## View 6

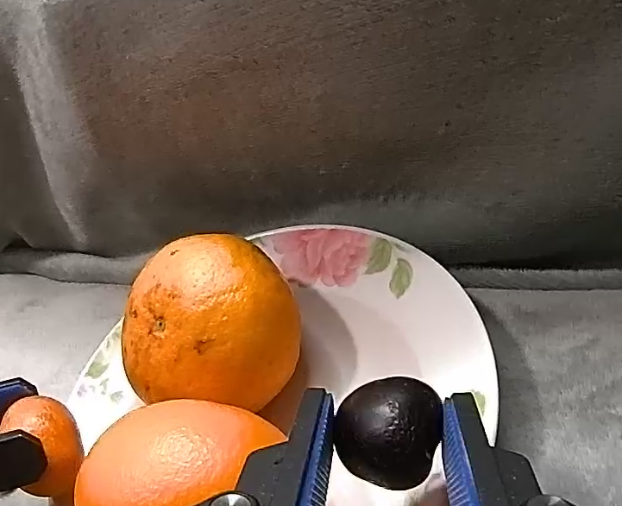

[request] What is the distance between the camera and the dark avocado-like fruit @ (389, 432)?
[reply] 4.4 inches
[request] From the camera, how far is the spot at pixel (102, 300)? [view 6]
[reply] 12.3 inches
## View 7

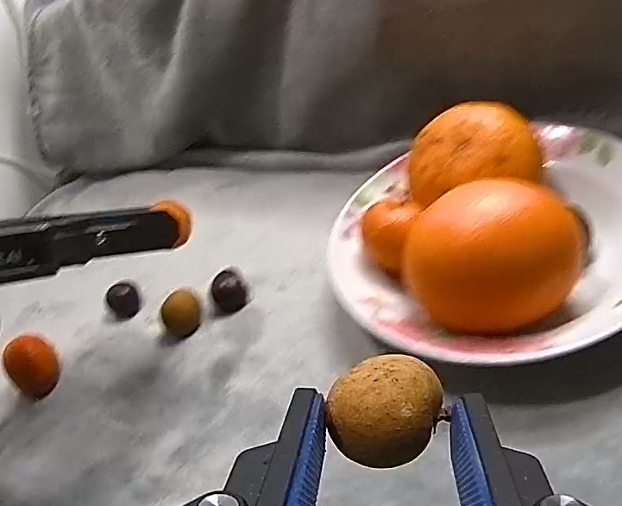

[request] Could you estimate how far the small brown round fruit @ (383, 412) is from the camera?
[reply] 4.4 inches
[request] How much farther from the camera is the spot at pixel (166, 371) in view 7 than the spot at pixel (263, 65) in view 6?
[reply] 3.9 inches
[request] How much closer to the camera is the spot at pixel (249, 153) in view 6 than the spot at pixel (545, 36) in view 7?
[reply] 1.6 inches
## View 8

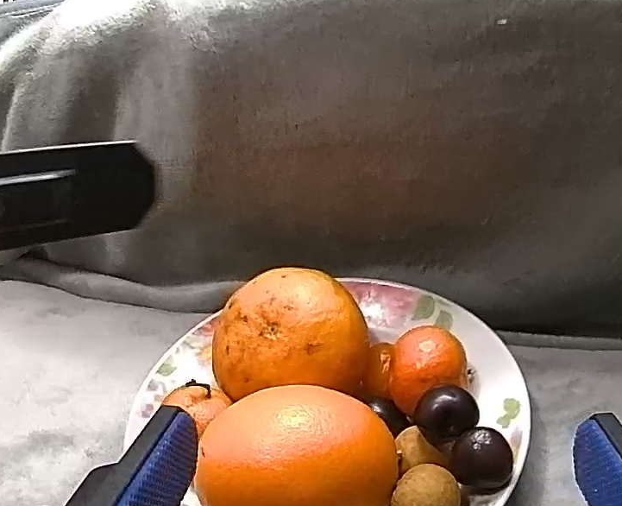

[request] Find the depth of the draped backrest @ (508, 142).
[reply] 8.9 inches
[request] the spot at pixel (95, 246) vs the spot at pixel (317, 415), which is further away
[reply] the spot at pixel (95, 246)
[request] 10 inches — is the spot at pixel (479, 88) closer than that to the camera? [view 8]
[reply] yes
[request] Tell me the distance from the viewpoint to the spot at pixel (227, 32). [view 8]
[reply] 9.4 inches
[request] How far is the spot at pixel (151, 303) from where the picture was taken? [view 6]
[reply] 7.1 inches
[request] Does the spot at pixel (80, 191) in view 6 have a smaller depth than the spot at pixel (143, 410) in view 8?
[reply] no
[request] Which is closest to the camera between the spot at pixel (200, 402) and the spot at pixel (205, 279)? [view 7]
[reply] the spot at pixel (200, 402)
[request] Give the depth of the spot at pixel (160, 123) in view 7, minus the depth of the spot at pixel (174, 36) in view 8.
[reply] 7.6 inches
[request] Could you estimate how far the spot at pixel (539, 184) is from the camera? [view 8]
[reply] 9.1 inches
